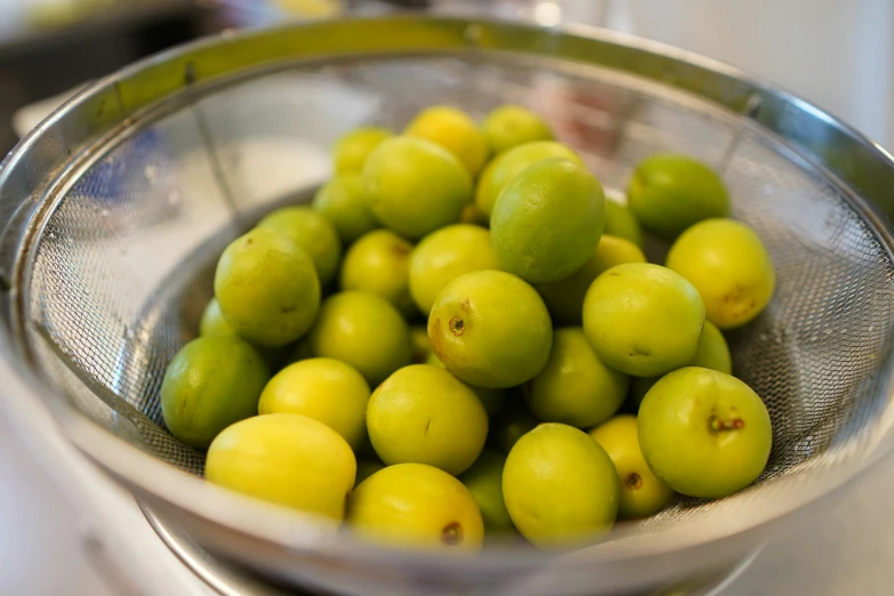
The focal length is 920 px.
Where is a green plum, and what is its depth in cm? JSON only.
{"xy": [284, 462], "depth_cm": 21.3}
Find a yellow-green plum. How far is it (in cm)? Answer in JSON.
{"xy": [416, 509], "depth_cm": 21.4}
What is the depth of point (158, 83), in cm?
30.9
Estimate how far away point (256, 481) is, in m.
0.211
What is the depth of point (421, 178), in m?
0.287
